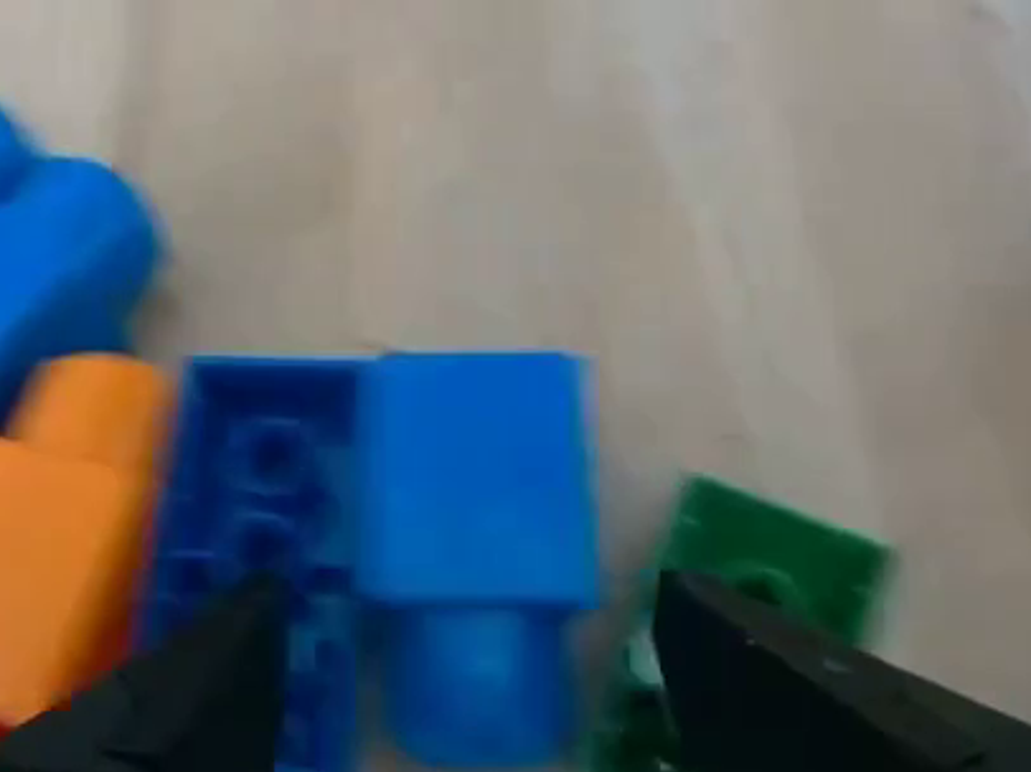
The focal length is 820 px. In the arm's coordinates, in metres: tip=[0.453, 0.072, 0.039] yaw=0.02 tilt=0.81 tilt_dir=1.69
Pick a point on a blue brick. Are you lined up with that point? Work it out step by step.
Blue brick: at (460, 544)
Going straight down, the gripper lands at: (480, 599)
Offset right in the image: about -0.003 m
Offset up in the image: about 0.007 m
Image right, in the arm's axes = (cos(yaw), sin(yaw)) = (cos(0.02), sin(0.02)) = (1.000, 0.020)
Image up, in the arm's axes = (-sin(yaw), cos(yaw)) = (-0.020, 1.000)
Move = offset right * image right + offset up * image up = -0.003 * (1.000, 0.020) + 0.007 * (-0.020, 1.000) = (-0.003, 0.007) m
Target = tip + move = (0.453, 0.072) + (-0.003, 0.007) = (0.450, 0.079) m
Length of the move = sqrt((-0.003)^2 + 0.007^2) = 0.008 m
Lined up (within 0.02 m)? 0.008 < 0.02, so yes
